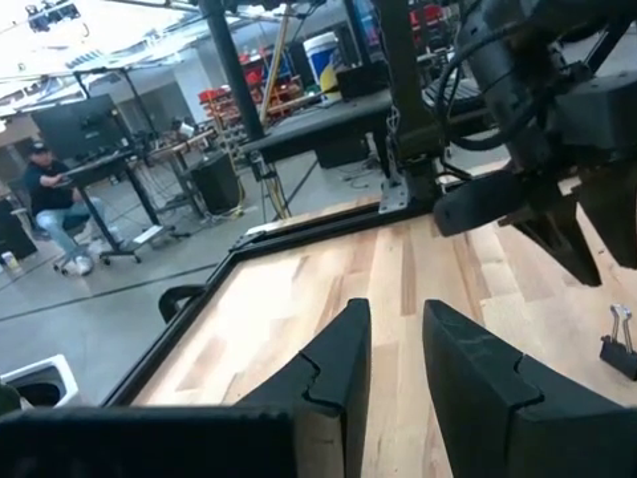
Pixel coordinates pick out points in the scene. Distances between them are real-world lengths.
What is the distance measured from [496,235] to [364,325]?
20.43 inches

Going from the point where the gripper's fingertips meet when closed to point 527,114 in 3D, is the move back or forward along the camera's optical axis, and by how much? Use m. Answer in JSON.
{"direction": "forward", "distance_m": 0.155}

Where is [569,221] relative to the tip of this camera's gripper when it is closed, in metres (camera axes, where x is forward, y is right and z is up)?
(0.161, 0.146, 0.032)

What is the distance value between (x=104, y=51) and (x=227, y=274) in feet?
14.373

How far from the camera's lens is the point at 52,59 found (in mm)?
4283

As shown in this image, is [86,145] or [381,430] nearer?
[381,430]

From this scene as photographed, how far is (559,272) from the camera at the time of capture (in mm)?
434

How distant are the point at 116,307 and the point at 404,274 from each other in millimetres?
2965

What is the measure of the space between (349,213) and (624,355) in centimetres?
53.0

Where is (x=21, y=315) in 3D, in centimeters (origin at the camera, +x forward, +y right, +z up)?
(359.5, -233.2, -60.5)

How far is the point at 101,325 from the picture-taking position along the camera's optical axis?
9.361 ft

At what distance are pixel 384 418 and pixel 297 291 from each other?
0.950 feet

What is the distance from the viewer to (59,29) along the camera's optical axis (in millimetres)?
4178

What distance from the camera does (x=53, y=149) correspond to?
348.4 centimetres

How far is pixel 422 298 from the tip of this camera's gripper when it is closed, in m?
0.396

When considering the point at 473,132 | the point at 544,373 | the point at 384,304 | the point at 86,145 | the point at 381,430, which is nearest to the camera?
the point at 544,373

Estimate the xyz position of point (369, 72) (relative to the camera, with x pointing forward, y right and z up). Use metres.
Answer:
(1.240, 0.151, 0.482)

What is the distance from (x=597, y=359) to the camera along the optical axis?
31.8 centimetres

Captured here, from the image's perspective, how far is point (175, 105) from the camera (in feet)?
14.342

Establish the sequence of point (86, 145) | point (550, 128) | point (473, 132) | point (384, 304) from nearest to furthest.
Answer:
point (550, 128) < point (384, 304) < point (473, 132) < point (86, 145)

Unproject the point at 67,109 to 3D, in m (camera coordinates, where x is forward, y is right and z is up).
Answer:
(3.496, -1.929, 0.999)

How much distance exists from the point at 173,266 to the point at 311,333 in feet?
10.272

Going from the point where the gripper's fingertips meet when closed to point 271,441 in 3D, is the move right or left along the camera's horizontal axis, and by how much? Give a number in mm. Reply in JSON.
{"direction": "left", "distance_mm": 24}

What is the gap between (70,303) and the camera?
11.376 feet

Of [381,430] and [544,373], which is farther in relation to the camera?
[381,430]

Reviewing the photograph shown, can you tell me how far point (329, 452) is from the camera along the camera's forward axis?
43 mm

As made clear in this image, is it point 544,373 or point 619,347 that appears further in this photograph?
point 619,347
